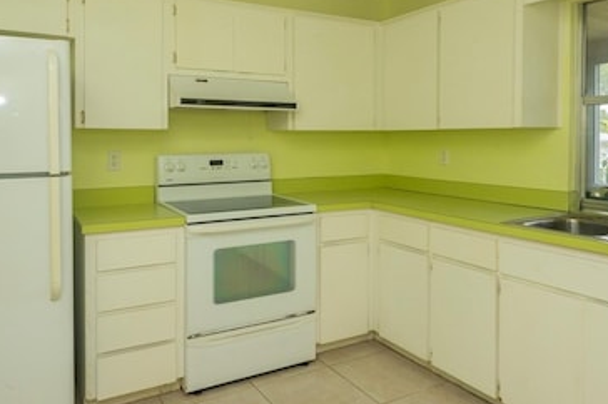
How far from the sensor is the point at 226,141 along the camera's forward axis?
10.5ft

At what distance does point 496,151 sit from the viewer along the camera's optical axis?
305 centimetres

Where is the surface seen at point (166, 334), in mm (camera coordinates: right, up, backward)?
(-710, -667, -2520)

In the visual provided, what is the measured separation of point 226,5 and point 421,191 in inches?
76.3

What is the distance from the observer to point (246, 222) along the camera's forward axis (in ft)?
8.63

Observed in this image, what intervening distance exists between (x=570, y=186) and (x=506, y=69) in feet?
2.42

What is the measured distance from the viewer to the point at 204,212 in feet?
8.37

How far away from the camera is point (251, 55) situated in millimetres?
2904

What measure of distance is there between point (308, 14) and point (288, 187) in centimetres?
122

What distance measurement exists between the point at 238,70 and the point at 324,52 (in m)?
0.67

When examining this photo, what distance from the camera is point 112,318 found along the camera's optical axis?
237cm

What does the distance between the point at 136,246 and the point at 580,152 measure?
2.45 metres

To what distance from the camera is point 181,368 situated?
102 inches

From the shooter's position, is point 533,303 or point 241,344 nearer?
point 533,303

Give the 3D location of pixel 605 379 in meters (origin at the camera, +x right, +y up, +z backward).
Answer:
(1.17, -0.68, -2.01)

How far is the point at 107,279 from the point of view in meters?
2.34

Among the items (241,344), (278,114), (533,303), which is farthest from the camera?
(278,114)

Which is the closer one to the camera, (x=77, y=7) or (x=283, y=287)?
(x=77, y=7)

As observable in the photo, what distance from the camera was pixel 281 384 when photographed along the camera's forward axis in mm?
2739

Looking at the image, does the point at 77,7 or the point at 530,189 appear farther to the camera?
the point at 530,189

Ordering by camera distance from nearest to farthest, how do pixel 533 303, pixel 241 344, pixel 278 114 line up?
pixel 533 303
pixel 241 344
pixel 278 114

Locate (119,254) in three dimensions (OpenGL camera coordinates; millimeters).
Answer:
(-905, -248, -2346)

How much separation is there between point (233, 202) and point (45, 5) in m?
1.48
